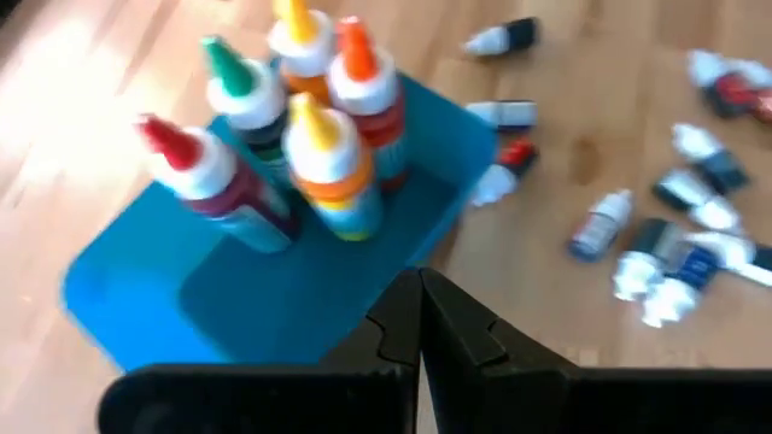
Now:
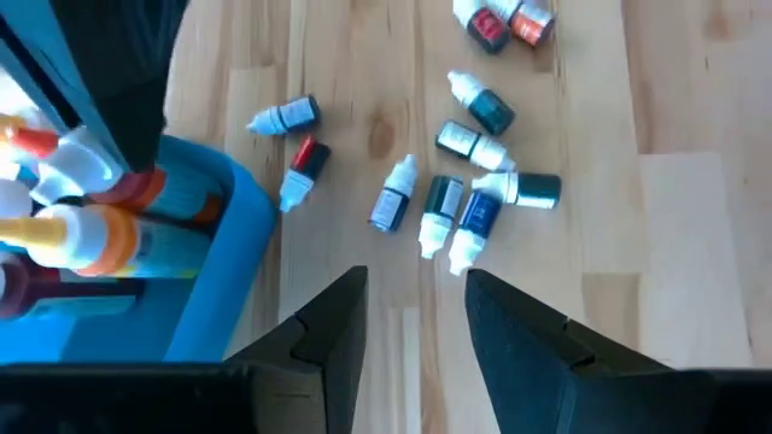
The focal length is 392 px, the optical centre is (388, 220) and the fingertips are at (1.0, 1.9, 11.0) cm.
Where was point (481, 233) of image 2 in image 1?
[699, 289]
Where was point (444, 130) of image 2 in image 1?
[669, 176]
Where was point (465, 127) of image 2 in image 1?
[697, 178]
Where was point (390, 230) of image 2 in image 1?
[588, 259]
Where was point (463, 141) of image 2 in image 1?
[694, 191]
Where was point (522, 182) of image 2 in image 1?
[756, 250]
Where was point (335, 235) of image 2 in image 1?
[521, 247]
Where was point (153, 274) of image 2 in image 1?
[351, 220]
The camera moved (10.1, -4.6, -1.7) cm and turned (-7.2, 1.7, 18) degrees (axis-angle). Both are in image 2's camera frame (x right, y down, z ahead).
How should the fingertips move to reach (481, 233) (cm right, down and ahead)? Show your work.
Same point in image 1: (699, 289)
Lens distortion: small
With the camera's turn undone = (699, 289) rotated by (7.2, -1.7, -18) degrees = (679, 144)
Parallax in x = 679 - 481 = 198 px
Pixels from centre = 679 - 388 = 291 px
Depth = (focal length · move right - pixels from centre · move ahead) / parallax = (392 · 10.1 - 291 · (-1.7)) / 198 = (3959.2 - (-494.7)) / 198 = 4453.9 / 198 = 22.5 cm
Right of the camera = (x - centre x) · depth / focal length = (481 - 388) · 22.5 / 392 = 5.3 cm
Down from the camera = (y - centre y) · depth / focal length = (233 - 220) · 22.5 / 392 = 0.7 cm
Offset = (right, down, depth) - fingertips = (5.3, 0.7, 22.5) - (1.0, 1.9, 11.0) = (4.3, -1.2, 11.5) cm
If I closed now, would that point be between the fingertips? no
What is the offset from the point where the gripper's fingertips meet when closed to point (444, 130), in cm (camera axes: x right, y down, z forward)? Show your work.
Same point in image 1: (669, 176)
Lens distortion: small
With the camera's turn undone = (669, 176) rotated by (7.2, -1.7, -18) degrees = (626, 42)
Parallax in x = 626 - 444 = 182 px
Pixels from centre = 626 - 388 = 238 px
Depth = (focal length · move right - pixels from centre · move ahead) / parallax = (392 · 10.1 - 238 · (-1.7)) / 182 = (3959.2 - (-404.6)) / 182 = 4363.8 / 182 = 24.0 cm
Right of the camera = (x - centre x) · depth / focal length = (444 - 388) · 24.0 / 392 = 3.4 cm
Down from the camera = (y - centre y) · depth / focal length = (130 - 220) · 24.0 / 392 = -5.5 cm
Offset = (right, down, depth) - fingertips = (3.4, -5.5, 24.0) - (1.0, 1.9, 11.0) = (2.4, -7.4, 13.0) cm
If I closed now, would that point be between the fingertips? no
